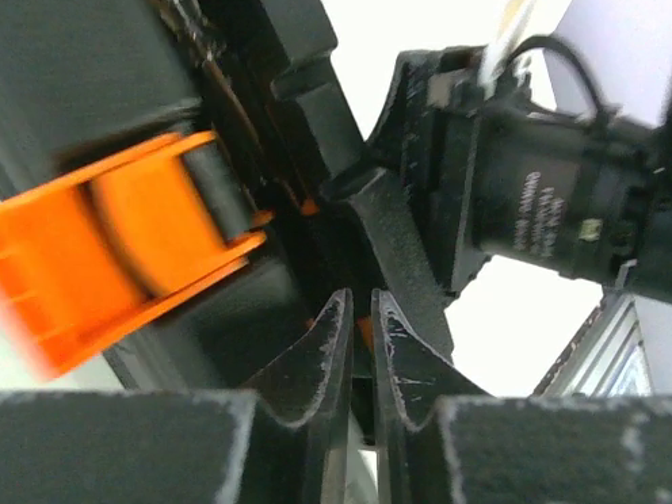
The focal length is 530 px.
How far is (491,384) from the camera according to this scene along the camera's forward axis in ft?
1.499

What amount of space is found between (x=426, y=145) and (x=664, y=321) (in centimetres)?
65.9

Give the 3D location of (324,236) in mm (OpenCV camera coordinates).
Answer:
(-3, -5, 171)

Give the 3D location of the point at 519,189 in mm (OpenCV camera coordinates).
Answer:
(65, -22, 183)

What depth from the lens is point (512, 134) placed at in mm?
184

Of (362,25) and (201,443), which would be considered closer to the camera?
(201,443)

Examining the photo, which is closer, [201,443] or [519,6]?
[201,443]

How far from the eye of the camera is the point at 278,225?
0.563ft

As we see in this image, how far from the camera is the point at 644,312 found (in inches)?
27.51

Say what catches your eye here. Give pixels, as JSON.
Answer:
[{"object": "orange latch", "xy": [106, 258]}]

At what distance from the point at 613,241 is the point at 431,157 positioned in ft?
0.222

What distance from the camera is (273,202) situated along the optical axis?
170 mm

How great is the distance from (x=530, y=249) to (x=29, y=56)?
6.36 inches

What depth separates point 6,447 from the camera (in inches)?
1.33

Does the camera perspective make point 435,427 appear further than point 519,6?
No

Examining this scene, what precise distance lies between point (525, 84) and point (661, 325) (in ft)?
2.075

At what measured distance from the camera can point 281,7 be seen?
14.5 cm

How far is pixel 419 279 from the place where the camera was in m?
0.184
